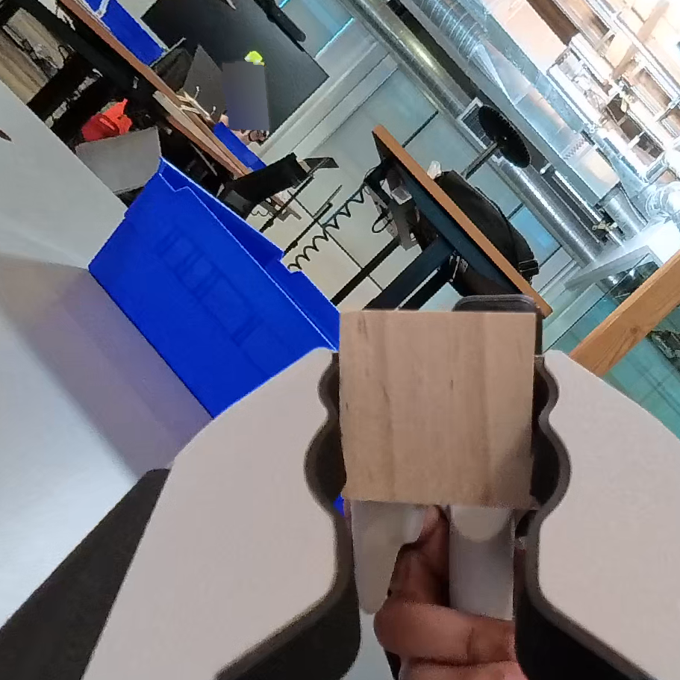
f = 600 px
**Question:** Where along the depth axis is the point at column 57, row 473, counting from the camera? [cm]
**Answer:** 28.1 centimetres or so.

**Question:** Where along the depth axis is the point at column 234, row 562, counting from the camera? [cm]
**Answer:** 7.8 centimetres or so.

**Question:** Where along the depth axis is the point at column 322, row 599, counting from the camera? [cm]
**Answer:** 7.1 centimetres or so.

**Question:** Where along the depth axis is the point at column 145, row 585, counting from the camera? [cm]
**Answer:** 7.7 centimetres or so.

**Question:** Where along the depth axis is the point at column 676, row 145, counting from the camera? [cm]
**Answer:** 392.7 centimetres or so.

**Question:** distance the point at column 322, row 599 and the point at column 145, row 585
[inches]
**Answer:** That's roughly 0.9 inches.

